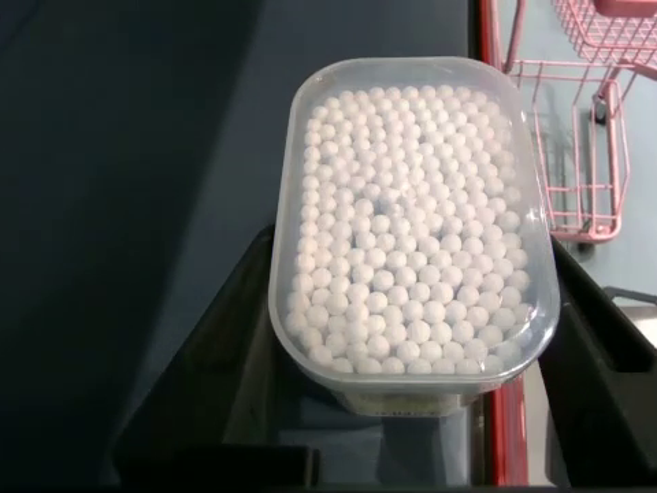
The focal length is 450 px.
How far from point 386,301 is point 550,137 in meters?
1.515

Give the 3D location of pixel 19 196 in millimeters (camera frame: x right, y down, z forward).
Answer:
(-160, -26, 250)

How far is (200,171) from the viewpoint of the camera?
0.830 feet

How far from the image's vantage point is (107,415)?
19.3 cm

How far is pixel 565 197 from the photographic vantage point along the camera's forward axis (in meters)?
1.263

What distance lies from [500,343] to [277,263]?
0.176 ft

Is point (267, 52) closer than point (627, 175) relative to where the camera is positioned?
Yes

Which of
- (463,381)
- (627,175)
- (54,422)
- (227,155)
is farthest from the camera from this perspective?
(627,175)

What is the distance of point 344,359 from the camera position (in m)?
0.098

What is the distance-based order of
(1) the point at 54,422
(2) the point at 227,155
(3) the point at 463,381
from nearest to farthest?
(3) the point at 463,381
(1) the point at 54,422
(2) the point at 227,155

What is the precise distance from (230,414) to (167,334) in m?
0.136

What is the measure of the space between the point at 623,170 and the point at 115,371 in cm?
150.1

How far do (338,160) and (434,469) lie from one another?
4.65 inches

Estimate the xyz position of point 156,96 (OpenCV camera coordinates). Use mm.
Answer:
(-102, -90, 283)

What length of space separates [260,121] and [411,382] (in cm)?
20.8

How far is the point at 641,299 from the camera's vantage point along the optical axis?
1.016 m

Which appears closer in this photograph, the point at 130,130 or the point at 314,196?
the point at 314,196

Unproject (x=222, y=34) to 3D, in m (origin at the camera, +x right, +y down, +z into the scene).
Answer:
(-0.069, -0.140, 0.307)

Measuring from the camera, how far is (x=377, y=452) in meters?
0.167

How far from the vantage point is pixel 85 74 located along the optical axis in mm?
293

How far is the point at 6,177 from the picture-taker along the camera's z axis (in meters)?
0.256

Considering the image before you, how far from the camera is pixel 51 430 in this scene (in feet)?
0.629

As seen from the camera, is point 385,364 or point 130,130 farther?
point 130,130
